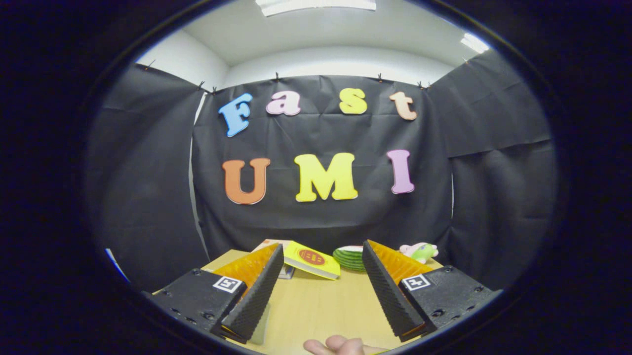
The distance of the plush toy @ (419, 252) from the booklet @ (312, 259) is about 475 mm.
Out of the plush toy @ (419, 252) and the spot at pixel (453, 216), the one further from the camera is the spot at pixel (453, 216).
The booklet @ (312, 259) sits 613 mm from the camera.
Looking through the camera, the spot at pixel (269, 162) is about 950 mm away.
